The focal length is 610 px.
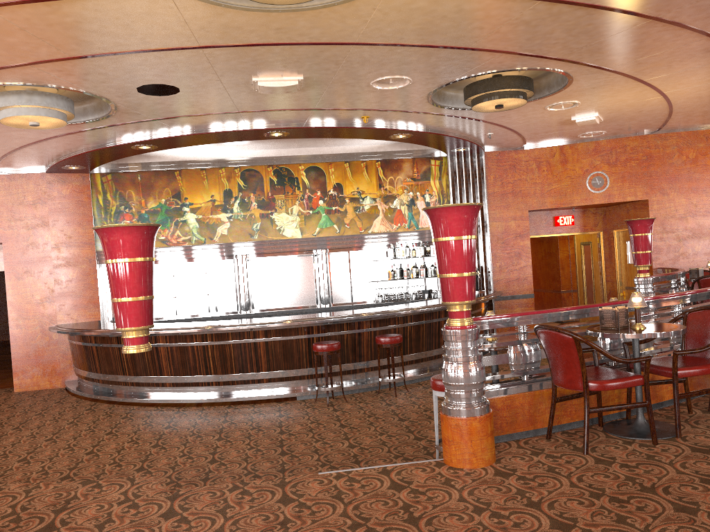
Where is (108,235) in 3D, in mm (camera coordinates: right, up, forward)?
(-1414, 222, 3528)

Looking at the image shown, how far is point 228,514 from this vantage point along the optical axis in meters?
3.32

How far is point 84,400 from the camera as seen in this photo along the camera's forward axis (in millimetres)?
8954

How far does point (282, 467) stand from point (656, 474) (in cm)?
300

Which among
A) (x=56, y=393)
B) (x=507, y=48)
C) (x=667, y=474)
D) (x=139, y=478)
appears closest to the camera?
(x=667, y=474)

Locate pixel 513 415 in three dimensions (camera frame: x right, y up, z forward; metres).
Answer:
(1.10, -0.99, 4.28)

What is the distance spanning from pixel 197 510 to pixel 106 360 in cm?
594

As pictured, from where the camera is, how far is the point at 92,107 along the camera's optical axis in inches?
282

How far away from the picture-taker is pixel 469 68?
6.25m

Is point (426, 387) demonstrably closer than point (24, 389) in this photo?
Yes

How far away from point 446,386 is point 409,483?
0.64 meters

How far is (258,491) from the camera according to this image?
143 inches

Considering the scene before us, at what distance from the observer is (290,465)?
17.4ft

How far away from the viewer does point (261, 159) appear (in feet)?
35.3

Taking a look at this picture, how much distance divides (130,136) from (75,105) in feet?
3.27

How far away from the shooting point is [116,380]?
8.66 meters

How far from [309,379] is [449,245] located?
477 centimetres

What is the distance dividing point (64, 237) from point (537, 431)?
8635 millimetres

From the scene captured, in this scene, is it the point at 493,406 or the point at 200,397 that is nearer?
the point at 493,406

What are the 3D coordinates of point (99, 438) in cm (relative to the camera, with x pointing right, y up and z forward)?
(-279, -179, 671)

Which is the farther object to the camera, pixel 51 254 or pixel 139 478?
pixel 51 254

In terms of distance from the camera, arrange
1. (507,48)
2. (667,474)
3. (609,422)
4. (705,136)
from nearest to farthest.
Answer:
(667,474), (609,422), (507,48), (705,136)

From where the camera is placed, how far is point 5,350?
17.5 meters
